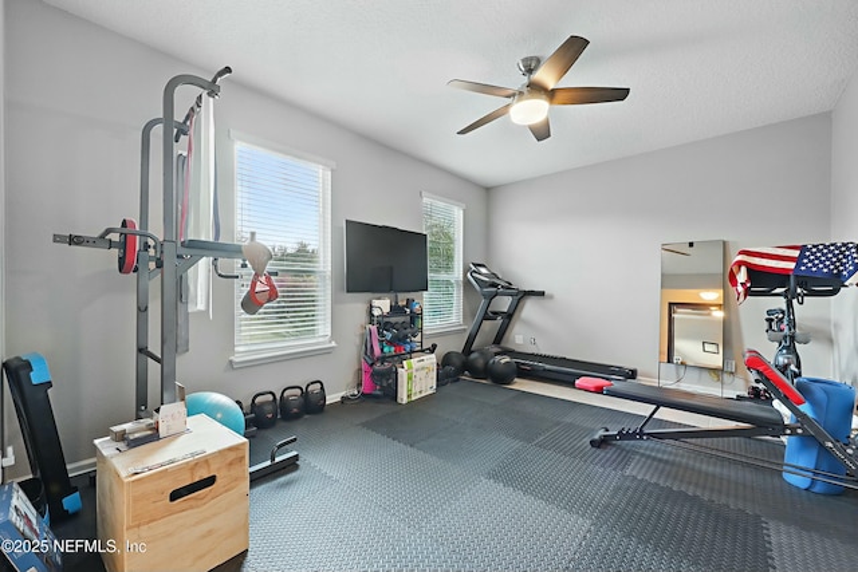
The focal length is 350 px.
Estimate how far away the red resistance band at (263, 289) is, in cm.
193.6
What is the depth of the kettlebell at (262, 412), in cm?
284.4
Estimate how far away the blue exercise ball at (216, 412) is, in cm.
226.4
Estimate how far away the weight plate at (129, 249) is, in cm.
177.3
